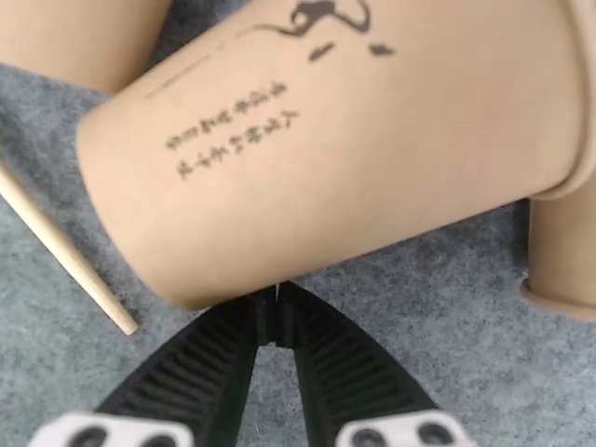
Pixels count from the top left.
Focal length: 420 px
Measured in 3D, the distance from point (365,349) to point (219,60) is 6.9 centimetres.
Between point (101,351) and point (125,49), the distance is 9.0 centimetres.
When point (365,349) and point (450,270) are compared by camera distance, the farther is point (450,270).
